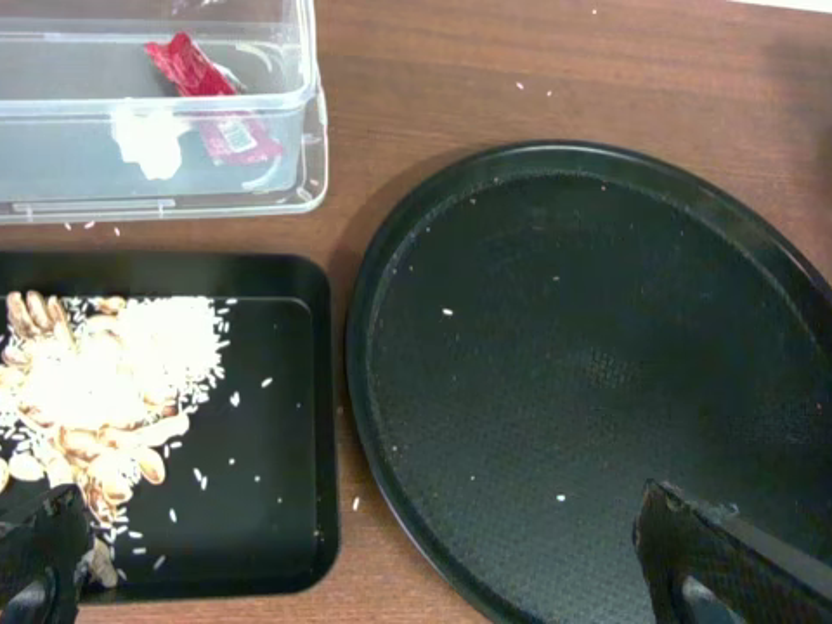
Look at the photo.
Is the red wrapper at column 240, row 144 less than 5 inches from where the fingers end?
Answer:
no
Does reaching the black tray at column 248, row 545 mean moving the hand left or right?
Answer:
left
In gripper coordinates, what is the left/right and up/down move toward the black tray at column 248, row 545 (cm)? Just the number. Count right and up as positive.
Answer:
[-6.4, -17.3]
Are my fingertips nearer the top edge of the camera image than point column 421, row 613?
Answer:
yes
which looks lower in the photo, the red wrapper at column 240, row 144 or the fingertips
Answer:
the fingertips
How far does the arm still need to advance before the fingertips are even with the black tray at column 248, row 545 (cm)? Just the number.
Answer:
14.5
